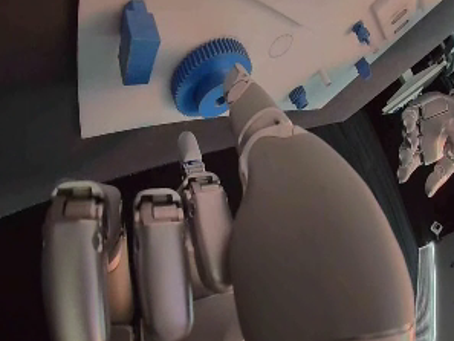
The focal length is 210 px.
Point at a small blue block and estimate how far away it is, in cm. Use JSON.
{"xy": [138, 42], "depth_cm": 6.5}
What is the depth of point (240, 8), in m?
0.105
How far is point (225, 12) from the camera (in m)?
0.104
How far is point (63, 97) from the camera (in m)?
0.090
